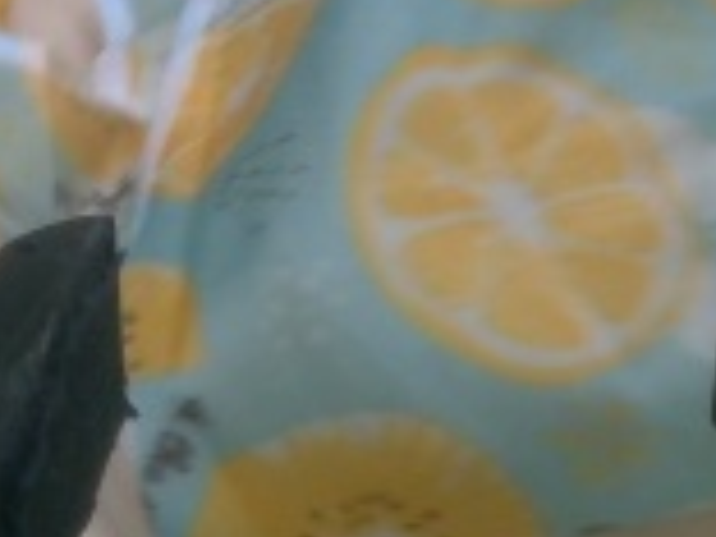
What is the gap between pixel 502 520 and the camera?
17.6cm

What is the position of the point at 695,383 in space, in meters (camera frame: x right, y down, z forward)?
(0.058, 0.019, 0.174)

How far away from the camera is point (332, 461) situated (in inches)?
6.98

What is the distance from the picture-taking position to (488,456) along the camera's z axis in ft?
0.572

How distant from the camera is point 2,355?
0.240 feet

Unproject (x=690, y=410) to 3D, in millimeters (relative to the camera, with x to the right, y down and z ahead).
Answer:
(57, 24, 173)

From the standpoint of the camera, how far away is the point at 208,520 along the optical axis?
0.179 m

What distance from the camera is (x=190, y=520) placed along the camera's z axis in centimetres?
17.9

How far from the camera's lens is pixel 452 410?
0.573ft

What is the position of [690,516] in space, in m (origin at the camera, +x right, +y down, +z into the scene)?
(0.060, 0.044, 0.183)

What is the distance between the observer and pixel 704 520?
0.600 feet

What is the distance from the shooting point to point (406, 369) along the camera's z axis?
0.176 m
